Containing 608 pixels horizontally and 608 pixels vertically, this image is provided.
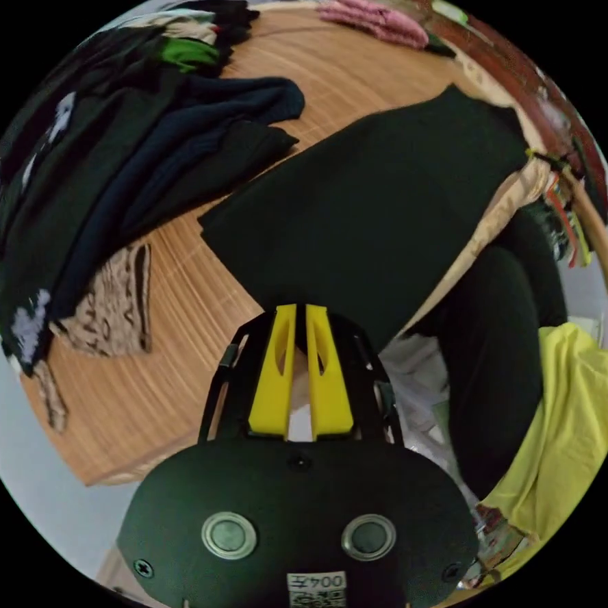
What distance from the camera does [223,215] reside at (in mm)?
239

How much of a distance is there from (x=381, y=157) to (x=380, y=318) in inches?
10.35

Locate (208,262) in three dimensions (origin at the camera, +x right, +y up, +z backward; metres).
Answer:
(-0.130, 0.057, -0.243)

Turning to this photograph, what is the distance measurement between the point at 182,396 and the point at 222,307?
15.0 cm

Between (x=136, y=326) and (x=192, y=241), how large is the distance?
163 mm

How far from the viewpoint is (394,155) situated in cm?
25.5

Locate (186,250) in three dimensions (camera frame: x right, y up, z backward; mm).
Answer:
(-169, 78, -245)

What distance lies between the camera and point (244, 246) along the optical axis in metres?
0.235

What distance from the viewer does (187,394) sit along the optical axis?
233mm

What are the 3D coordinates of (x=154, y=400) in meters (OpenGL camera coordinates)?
(-0.238, -0.152, -0.228)

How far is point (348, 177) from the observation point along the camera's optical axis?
0.246 metres

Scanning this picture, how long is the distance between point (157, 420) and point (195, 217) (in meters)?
0.329

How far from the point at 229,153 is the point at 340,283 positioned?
0.843ft

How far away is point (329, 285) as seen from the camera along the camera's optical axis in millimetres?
240

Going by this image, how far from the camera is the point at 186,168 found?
0.227 m

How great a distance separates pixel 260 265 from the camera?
23.0 centimetres

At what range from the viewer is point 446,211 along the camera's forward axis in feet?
0.853

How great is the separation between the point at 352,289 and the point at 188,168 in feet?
1.019
